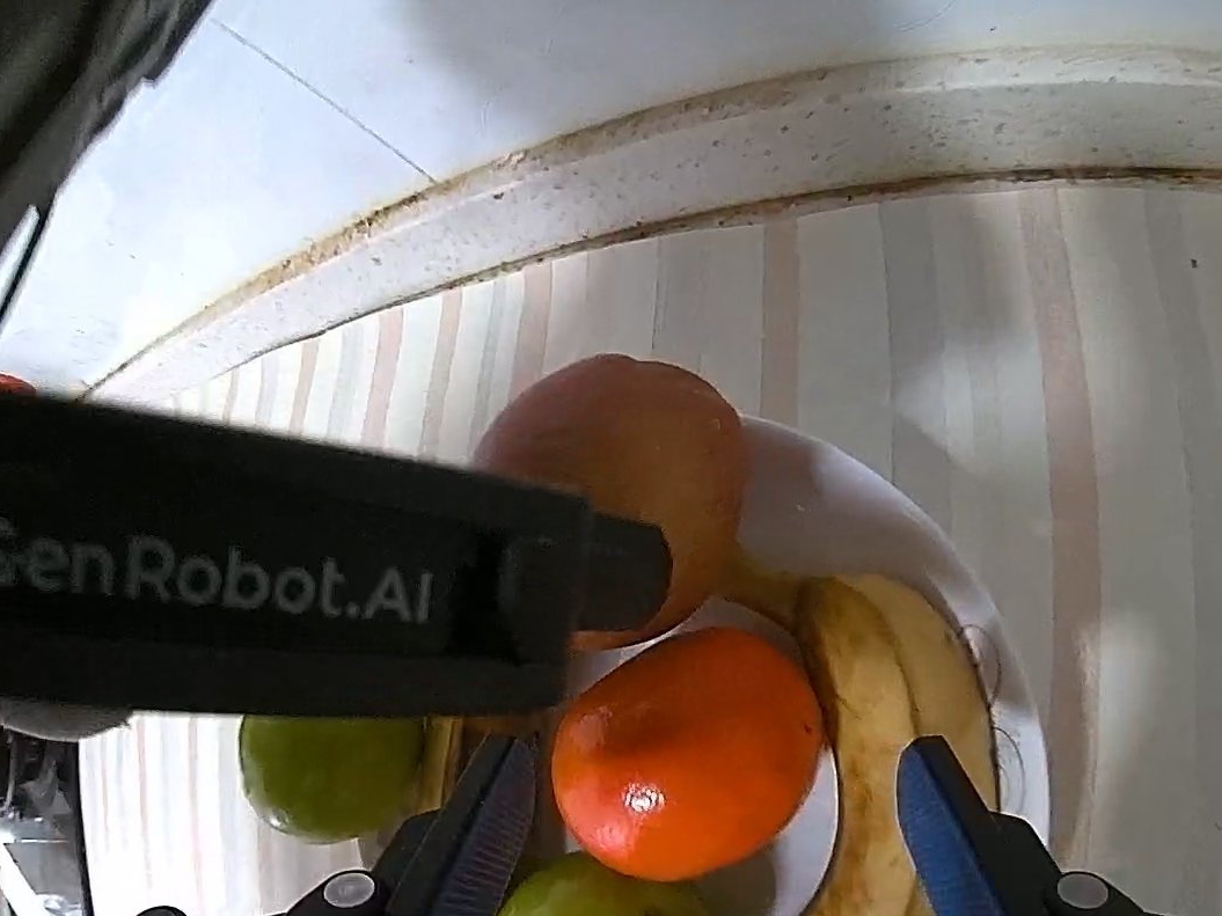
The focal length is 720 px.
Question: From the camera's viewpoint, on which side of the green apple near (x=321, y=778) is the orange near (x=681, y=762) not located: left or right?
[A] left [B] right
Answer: A

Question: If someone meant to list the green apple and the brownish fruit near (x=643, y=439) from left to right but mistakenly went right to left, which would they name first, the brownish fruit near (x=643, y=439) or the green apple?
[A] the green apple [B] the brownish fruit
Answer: B

